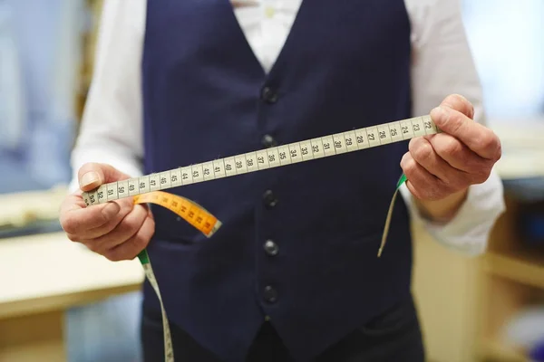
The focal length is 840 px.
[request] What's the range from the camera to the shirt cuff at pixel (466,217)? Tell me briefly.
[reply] 82.6 centimeters from the camera.
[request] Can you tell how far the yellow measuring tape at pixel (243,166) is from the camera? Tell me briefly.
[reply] About 71.7 centimeters from the camera.
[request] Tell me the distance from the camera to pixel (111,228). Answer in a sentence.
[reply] I'd say 73.6 centimeters.
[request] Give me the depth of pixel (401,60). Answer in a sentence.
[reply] Its depth is about 81.4 centimeters.
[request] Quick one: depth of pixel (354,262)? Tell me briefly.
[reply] Close to 82.5 centimeters.
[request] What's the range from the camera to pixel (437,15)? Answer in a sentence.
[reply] It's 80.3 centimeters away.
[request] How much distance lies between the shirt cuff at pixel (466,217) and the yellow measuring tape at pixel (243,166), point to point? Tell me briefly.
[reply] Just about 24.8 centimeters.
